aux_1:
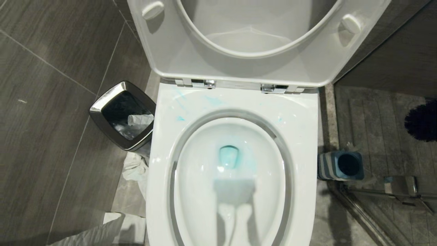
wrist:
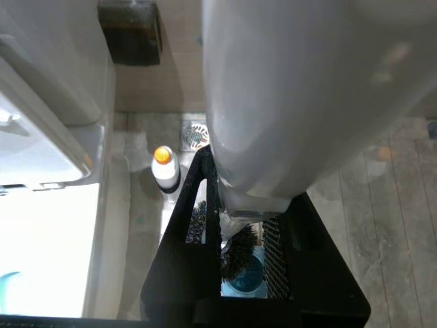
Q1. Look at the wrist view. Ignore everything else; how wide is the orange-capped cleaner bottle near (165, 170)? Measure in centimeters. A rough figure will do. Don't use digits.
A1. Six centimetres

